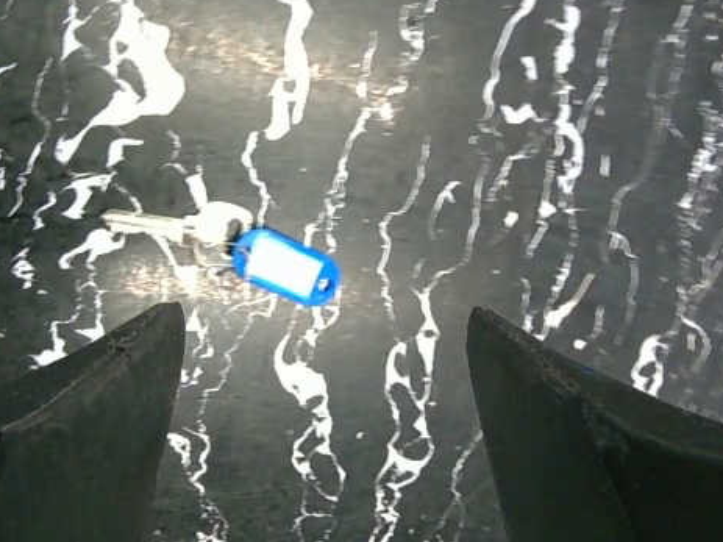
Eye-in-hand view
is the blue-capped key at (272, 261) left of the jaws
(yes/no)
yes
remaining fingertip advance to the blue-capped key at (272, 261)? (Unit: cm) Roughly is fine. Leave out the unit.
7
